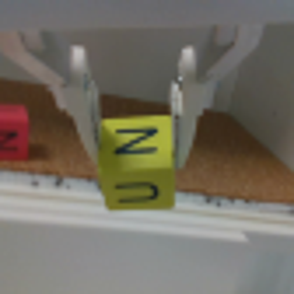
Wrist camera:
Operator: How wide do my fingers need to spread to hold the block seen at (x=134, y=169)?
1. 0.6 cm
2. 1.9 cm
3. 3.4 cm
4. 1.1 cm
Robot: 3
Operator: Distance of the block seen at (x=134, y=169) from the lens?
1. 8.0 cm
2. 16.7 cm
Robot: 2
